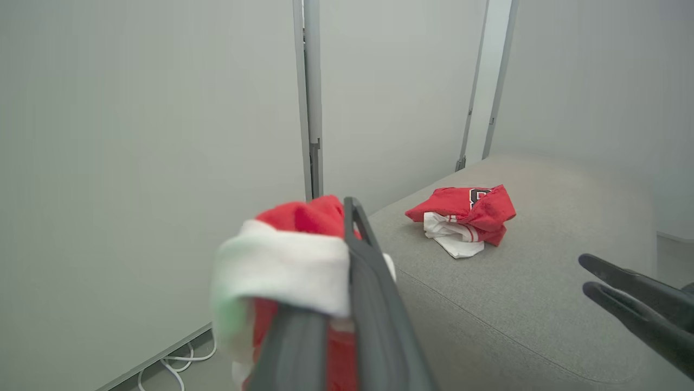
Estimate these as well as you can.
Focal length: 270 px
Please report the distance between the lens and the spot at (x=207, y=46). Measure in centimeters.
52.2 centimeters
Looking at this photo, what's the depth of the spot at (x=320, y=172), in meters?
0.843 meters
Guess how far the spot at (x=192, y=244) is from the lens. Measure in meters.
0.614 meters
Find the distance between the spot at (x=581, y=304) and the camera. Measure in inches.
15.5 inches
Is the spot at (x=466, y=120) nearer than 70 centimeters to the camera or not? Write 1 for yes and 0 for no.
0
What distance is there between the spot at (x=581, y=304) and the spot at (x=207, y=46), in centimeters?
80.5 centimeters
